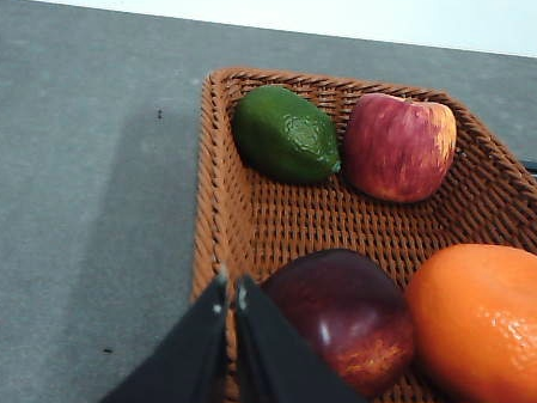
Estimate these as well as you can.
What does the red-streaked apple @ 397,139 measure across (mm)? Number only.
69
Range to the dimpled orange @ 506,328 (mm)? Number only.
211
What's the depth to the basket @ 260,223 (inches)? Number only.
13.3
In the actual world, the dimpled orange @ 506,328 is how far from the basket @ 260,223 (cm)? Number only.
15.8
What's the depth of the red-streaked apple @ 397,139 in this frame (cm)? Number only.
33.8
